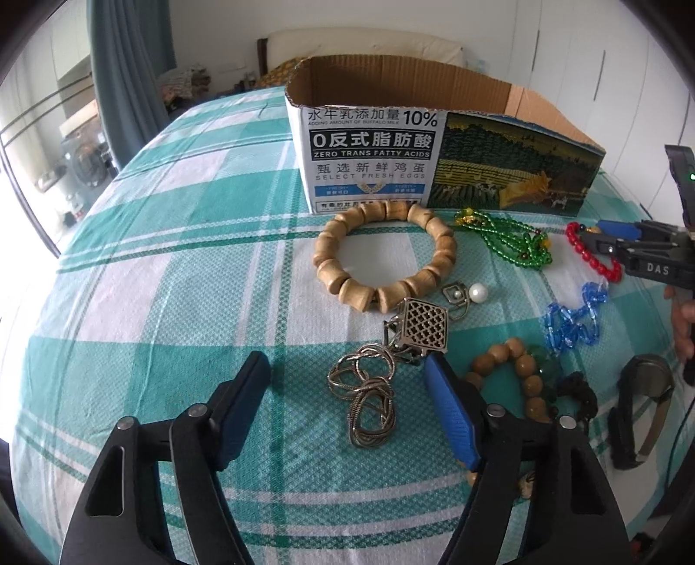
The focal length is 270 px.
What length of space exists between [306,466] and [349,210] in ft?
0.49

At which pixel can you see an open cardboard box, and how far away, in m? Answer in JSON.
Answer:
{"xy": [391, 144], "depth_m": 0.145}

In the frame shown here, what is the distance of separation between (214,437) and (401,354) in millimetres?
84

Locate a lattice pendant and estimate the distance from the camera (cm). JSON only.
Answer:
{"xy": [424, 324], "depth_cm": 12.0}

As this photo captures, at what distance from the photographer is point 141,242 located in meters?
0.18

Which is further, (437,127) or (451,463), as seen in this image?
(437,127)

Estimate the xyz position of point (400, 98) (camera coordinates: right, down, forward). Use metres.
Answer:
(0.071, -0.240, 0.273)

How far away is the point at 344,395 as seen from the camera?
0.11 meters

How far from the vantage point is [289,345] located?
12.8 centimetres

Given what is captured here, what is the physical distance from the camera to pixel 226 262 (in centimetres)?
16.0

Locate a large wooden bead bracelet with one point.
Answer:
(382, 257)

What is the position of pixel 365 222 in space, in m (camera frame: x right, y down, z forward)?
(0.013, -0.044, 0.175)

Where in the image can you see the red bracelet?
(595, 261)

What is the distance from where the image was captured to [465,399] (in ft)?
0.26

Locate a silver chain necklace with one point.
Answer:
[369, 400]

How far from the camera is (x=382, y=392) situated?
107 millimetres

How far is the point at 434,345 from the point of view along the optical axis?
116 millimetres

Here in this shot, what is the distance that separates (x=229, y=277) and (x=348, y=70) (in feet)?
0.90

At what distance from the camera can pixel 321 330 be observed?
0.13 meters

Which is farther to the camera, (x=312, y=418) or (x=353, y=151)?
(x=353, y=151)

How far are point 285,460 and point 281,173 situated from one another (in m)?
0.22
